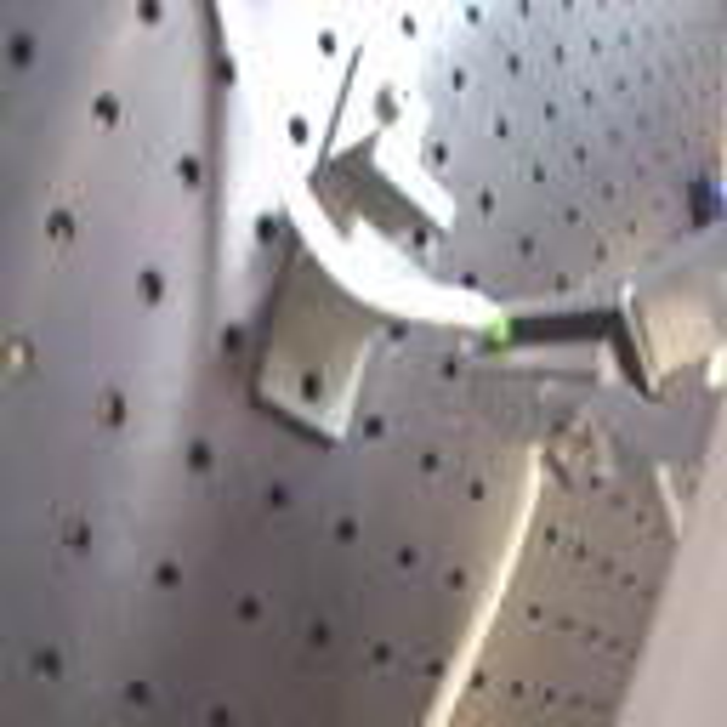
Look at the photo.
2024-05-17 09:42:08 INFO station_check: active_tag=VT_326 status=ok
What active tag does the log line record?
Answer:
The log line records the active tag as VT_326.
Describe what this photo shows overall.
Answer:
A pale cable curves down past an angled metal bracket and ends with a bit of green next to a dark, narrow part on the right. Behind them is a grey metal sheet covered in rows of small holes. The picture is blurry, and a second pale strand runs toward the bottom edge.
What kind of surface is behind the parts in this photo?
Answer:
It is a grey metal surface with a regular pattern of round holes.
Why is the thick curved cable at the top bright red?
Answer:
It isn't red; it's white.
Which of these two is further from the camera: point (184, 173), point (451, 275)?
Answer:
Point (451, 275), it's more distant.
